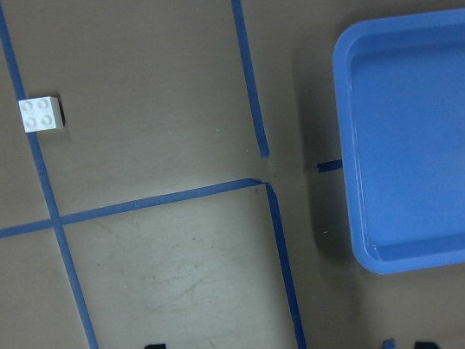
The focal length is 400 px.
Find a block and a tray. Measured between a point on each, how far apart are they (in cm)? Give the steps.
Block: at (40, 113), depth ≈ 40.8 cm
Tray: at (436, 87), depth ≈ 43.8 cm
Gap in the image plane ≈ 41.8 cm
Depth gap = 43.8 - 40.8 = 3.0 cm
Distance = √(gap in the image plane² + depth gap²) = √(41.8² + 3.0²) = 41.9 cm
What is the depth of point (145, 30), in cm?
41.7
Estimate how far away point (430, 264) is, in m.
0.443
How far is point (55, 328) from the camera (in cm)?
46.7
